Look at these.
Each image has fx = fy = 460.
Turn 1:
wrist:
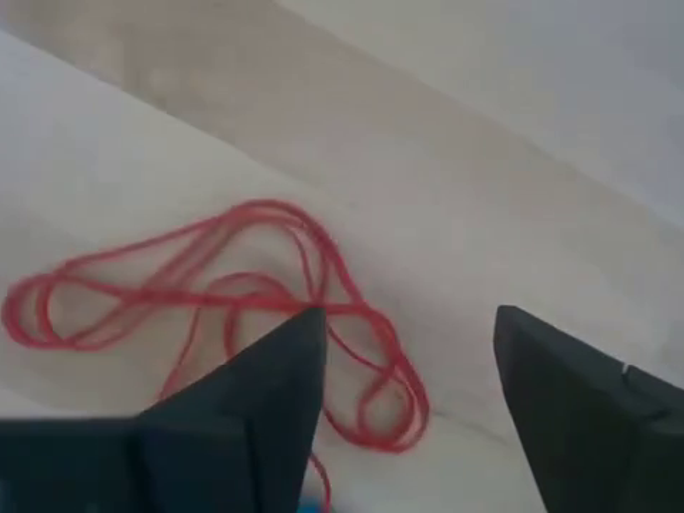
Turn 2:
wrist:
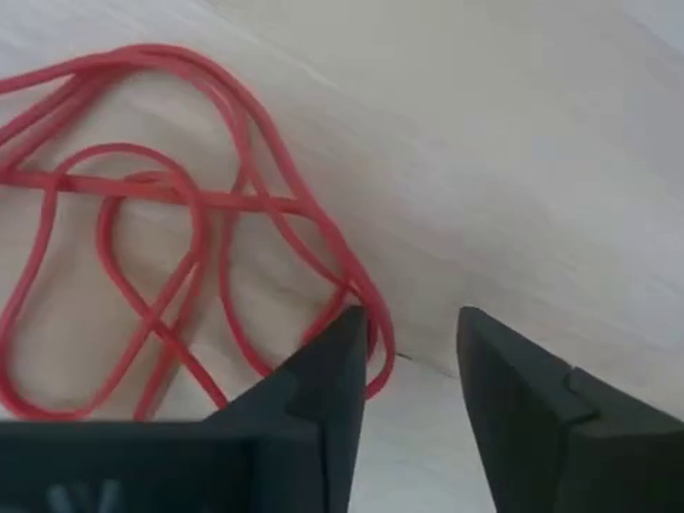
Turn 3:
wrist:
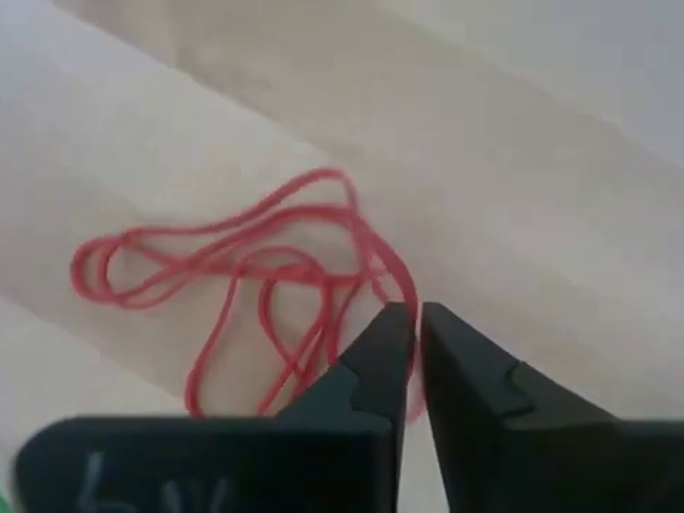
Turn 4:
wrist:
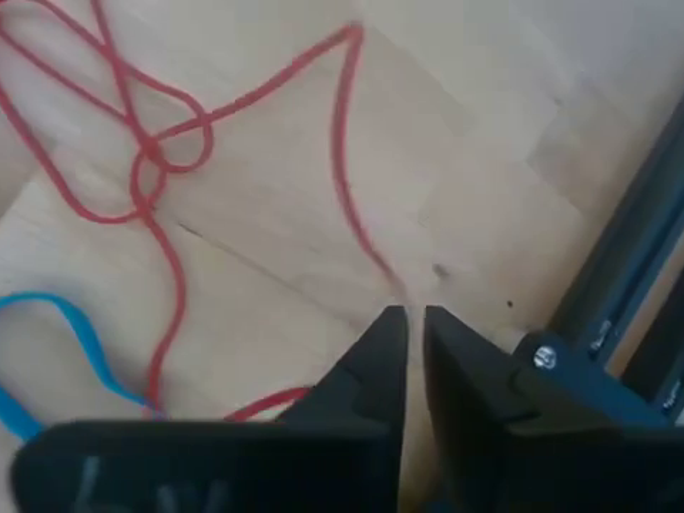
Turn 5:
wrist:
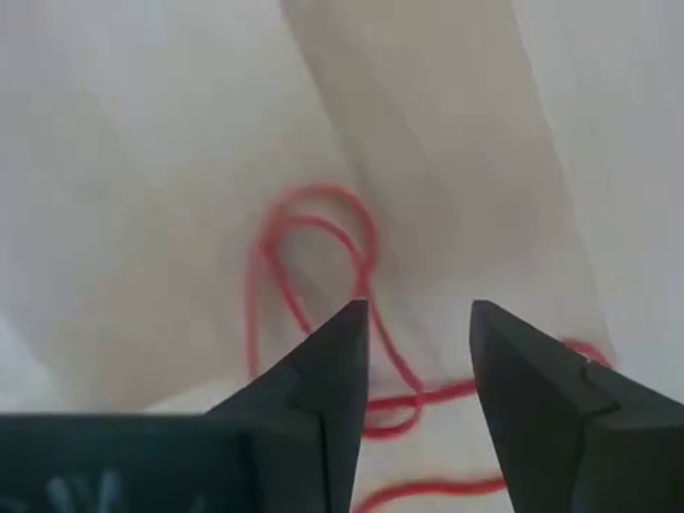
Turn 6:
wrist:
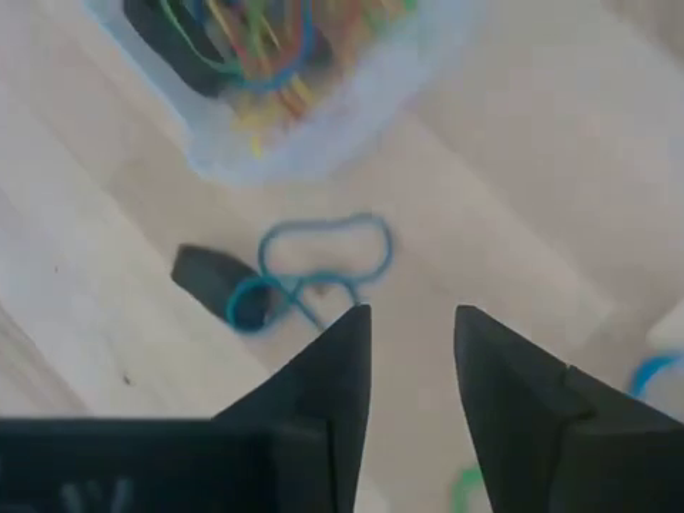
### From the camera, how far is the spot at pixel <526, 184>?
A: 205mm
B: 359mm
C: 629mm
A

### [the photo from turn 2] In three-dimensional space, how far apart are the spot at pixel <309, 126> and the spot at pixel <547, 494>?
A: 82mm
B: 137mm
A

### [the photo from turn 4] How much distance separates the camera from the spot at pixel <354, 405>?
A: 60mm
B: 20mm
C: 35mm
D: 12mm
A

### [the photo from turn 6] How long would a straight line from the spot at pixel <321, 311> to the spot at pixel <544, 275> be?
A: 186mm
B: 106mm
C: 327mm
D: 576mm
B

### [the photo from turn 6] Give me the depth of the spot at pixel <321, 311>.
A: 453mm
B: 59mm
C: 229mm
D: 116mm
C

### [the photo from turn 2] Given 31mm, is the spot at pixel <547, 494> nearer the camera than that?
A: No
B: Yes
A

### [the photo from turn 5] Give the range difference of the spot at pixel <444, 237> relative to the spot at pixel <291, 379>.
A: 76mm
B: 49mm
B

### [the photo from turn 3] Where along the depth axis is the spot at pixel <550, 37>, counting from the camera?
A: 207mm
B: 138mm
B

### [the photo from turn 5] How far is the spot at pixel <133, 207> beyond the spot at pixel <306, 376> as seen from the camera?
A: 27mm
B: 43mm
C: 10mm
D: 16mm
B

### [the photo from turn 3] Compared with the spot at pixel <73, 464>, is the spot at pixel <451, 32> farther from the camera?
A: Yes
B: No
A

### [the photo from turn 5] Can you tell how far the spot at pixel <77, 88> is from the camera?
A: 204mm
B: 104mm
B

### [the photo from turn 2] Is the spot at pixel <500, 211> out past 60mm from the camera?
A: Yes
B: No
A

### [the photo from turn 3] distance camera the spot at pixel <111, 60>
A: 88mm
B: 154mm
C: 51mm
B

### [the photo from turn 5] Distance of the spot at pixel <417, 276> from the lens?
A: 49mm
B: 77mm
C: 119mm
C

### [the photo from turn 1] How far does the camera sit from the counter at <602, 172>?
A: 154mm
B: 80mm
A

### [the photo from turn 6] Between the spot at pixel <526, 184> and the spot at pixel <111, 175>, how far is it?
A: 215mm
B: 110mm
A

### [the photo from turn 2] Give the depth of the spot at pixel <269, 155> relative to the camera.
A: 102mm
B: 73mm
A

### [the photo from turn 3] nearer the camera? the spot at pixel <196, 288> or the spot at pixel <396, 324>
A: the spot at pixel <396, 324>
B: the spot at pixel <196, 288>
A

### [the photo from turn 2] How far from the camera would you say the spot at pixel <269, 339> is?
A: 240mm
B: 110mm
B

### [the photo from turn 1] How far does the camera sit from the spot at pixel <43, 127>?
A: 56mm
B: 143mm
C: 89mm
B

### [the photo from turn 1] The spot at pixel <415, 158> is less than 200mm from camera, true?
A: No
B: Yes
B

